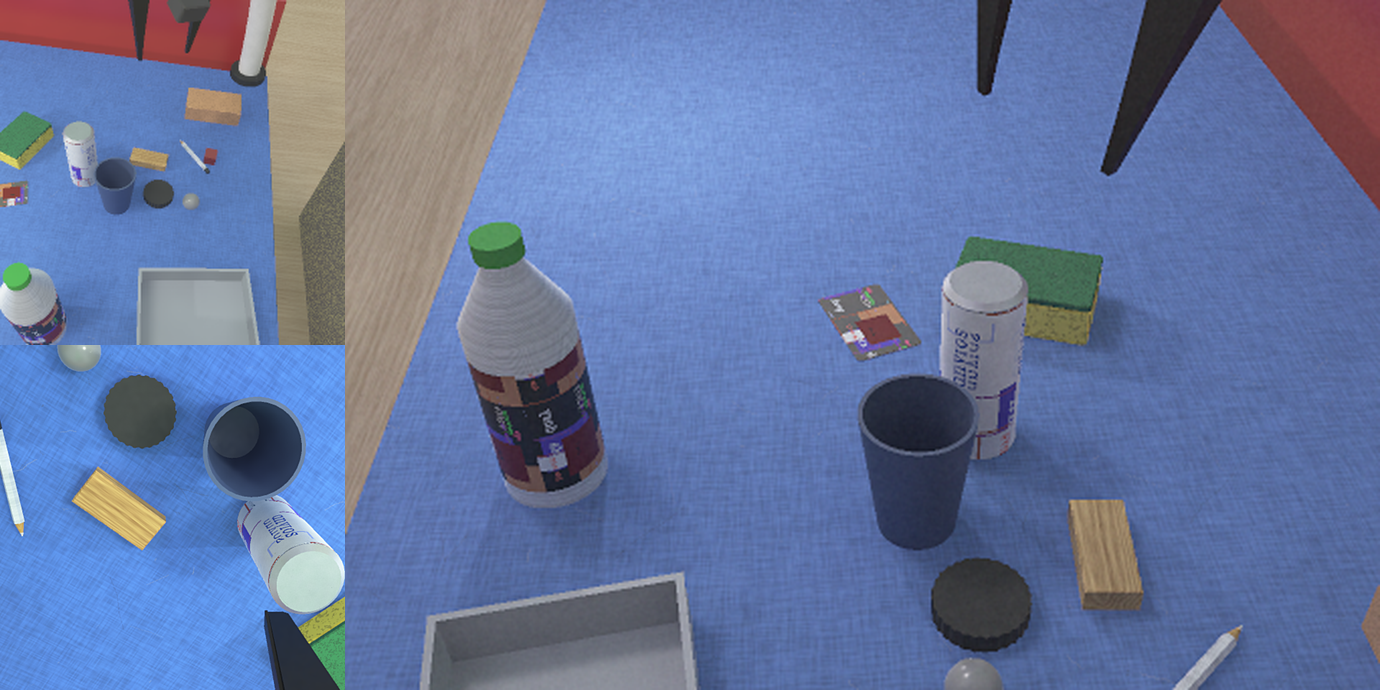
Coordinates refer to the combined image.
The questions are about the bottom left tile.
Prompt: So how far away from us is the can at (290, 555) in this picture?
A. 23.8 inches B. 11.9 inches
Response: B

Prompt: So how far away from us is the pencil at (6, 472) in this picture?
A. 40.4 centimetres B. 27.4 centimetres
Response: A

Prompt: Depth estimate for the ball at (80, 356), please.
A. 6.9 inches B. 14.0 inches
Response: B

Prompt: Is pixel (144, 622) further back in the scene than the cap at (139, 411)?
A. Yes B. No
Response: A

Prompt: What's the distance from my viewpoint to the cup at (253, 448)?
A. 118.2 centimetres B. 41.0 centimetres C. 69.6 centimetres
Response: B

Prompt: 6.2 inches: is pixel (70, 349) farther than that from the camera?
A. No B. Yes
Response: B

